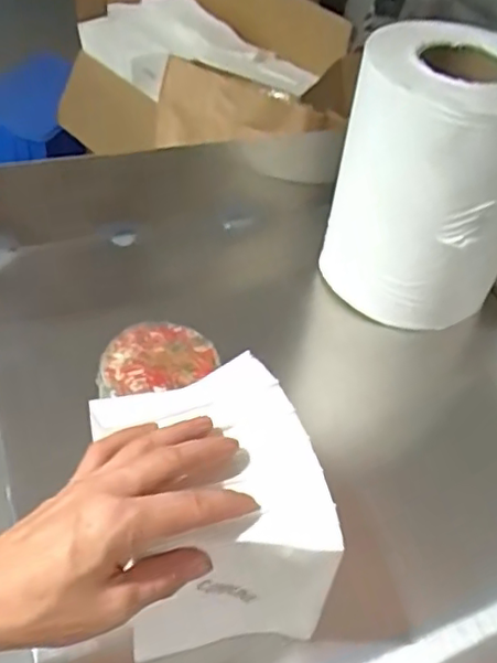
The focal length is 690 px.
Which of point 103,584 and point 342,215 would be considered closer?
point 103,584

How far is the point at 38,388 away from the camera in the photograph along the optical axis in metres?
0.86

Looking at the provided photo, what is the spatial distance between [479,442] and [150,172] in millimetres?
499

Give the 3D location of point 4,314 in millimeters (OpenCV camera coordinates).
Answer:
(-268, -18, 769)

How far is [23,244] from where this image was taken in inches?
27.51

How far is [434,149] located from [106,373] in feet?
1.00

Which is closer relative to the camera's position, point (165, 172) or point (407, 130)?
point (407, 130)

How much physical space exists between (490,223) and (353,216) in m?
0.14

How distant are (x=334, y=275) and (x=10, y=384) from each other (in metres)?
0.42

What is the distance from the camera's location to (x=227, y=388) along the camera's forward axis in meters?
0.44

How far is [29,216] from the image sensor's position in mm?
678

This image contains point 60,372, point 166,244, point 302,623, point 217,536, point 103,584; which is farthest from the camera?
point 60,372

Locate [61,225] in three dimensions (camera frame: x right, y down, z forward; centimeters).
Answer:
(-18.6, -10.5, 69.1)

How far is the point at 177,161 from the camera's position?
26.88 inches

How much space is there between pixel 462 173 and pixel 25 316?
19.40 inches

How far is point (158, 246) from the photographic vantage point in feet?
2.50

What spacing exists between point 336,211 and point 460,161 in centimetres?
16.9

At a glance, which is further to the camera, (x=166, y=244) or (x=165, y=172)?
(x=166, y=244)

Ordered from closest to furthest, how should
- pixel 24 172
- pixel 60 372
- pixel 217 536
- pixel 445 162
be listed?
pixel 217 536 → pixel 445 162 → pixel 24 172 → pixel 60 372

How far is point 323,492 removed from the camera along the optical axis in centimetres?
39.7

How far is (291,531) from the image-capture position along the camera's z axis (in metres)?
0.38

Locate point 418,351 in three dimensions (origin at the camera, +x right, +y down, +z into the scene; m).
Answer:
(0.172, 0.020, 0.691)

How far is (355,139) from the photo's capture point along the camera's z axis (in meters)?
0.63
